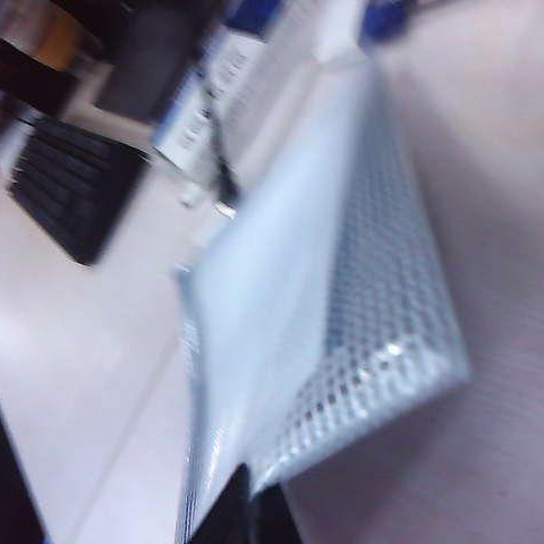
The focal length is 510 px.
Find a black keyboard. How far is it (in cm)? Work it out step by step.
Position in the image: (76, 176)
Edges: (47, 232), (94, 134)
Apparent size = √((94 - 47)² + (232 - 134)²) = 109 px
Real size ≈ 13.1 cm
Distance = focal length · real size / apparent size = 510 · 13.1 / 109 = 61.3 cm
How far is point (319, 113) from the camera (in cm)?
39.3
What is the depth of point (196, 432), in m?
0.349
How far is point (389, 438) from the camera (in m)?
0.260
